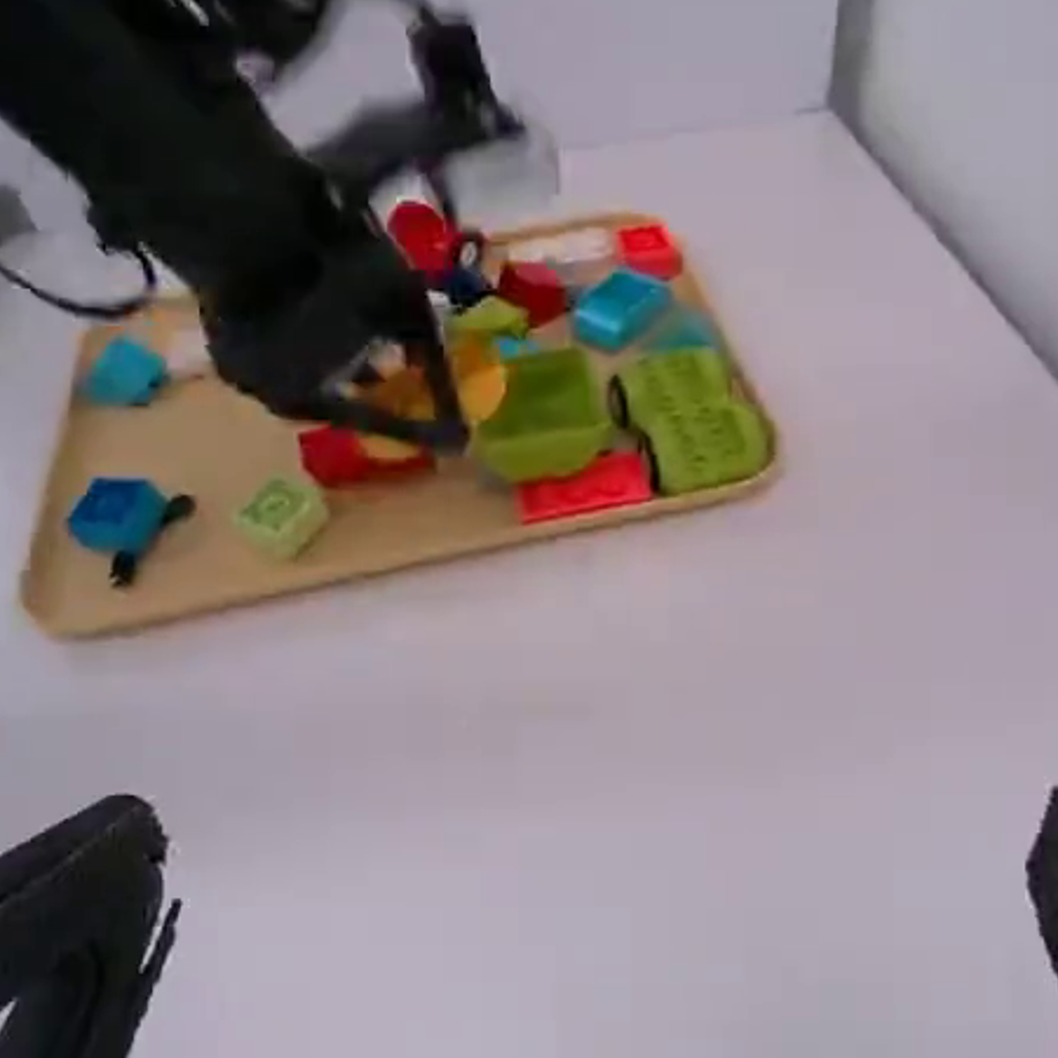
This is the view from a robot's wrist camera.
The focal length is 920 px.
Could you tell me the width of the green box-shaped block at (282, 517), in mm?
Somewhere near 39mm.
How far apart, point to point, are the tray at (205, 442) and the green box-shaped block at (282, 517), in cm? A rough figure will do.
Somewhere around 11cm.
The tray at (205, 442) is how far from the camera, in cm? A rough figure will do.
It's 51cm away.
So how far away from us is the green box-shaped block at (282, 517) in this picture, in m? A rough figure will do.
It's about 0.44m away.
